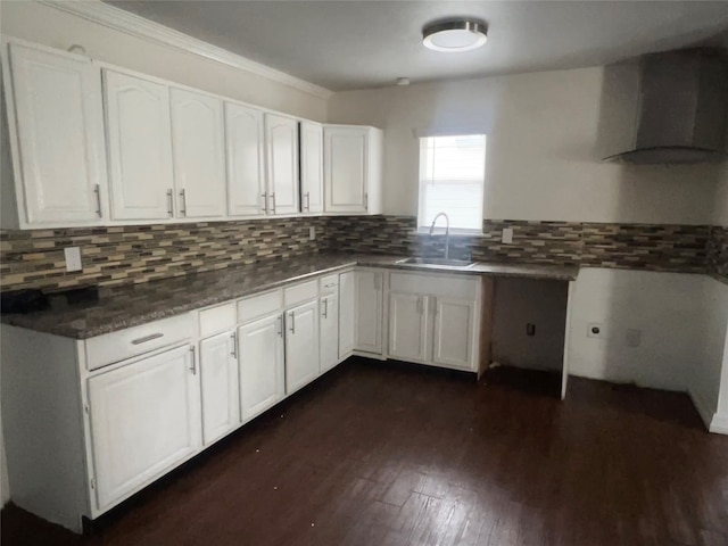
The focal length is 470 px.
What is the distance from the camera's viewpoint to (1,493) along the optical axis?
213 cm

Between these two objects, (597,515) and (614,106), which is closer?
(597,515)

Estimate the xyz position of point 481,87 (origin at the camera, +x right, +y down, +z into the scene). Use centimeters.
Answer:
(96, -151, 381)

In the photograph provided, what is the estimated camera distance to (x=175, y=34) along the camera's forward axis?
2.75 m

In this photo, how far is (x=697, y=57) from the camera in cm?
299

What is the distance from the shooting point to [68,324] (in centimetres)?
184

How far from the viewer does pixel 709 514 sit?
2.14m

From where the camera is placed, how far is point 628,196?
11.4 feet

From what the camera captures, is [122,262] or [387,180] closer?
[122,262]

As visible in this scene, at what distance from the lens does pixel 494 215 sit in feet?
12.8

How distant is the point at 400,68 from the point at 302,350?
2.20m

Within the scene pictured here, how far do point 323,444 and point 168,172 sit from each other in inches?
68.7

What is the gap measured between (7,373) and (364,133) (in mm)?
2958

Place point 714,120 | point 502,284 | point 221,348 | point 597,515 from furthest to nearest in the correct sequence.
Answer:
1. point 502,284
2. point 714,120
3. point 221,348
4. point 597,515

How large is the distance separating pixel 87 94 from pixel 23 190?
1.70ft

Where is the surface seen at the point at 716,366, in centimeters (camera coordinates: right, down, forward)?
(220, 59, 293)

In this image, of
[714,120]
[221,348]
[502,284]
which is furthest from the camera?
[502,284]

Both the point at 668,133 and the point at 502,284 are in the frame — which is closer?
the point at 668,133

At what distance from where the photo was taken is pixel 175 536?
6.47ft

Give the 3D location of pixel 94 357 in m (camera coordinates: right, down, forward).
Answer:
(-1.07, 0.34, 1.86)

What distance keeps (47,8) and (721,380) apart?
4.14 m

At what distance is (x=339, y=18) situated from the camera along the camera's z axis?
8.29 feet

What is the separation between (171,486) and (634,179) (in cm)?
360
